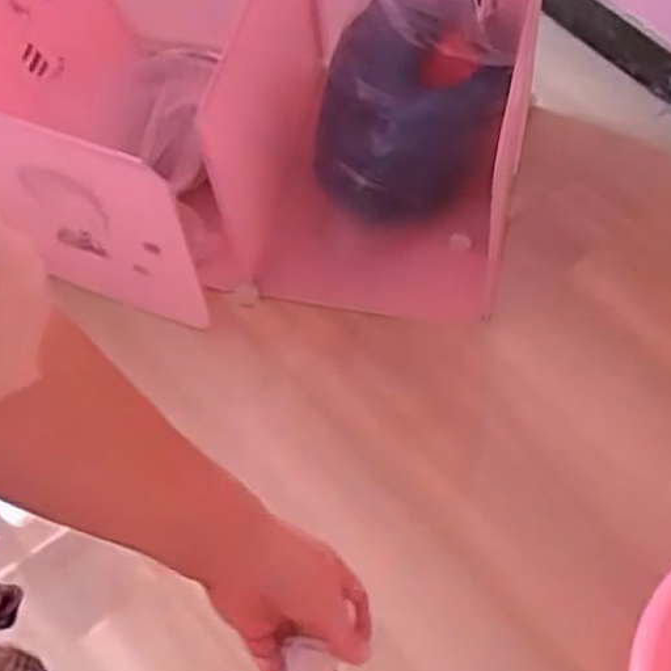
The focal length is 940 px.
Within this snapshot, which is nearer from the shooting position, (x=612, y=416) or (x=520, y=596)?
(x=520, y=596)

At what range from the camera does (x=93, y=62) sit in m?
1.355

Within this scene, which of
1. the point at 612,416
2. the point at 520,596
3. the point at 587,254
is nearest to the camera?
the point at 520,596

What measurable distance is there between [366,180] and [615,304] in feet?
1.375

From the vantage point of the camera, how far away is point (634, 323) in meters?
1.346

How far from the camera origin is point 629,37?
146.3 cm

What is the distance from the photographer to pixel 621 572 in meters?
1.069

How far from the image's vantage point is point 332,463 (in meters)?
1.216

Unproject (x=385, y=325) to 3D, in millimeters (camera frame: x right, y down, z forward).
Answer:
(78, -15, 1364)

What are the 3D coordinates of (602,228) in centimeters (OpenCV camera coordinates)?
(42.0, -16.7, 142.2)

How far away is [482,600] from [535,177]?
0.698m

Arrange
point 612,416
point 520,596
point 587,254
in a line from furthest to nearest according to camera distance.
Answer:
point 587,254 → point 612,416 → point 520,596

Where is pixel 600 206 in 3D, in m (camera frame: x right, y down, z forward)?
(0.423, -0.205, 1.438)

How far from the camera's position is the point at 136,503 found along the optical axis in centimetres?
46.7

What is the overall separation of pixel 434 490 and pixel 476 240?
368 millimetres

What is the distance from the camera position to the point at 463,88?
1205mm

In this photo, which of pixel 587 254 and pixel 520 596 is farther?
pixel 587 254

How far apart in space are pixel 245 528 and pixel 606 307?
99.3cm

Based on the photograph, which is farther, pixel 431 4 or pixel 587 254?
pixel 587 254

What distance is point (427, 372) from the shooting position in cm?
130.6

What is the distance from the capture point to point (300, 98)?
1561mm

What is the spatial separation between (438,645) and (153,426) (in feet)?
2.287
